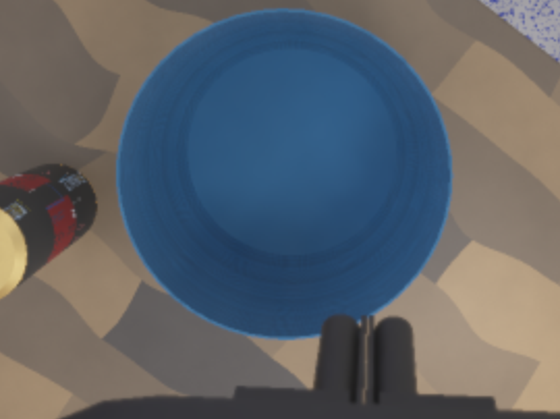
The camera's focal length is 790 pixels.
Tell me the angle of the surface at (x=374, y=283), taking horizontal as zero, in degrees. 85
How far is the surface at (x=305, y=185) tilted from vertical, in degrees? 90
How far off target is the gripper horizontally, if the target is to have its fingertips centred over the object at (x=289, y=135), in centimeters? 2.7
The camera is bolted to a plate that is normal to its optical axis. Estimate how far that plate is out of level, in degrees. 11
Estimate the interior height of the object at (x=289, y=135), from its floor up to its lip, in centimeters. 10.5
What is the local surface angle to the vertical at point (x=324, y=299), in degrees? 7
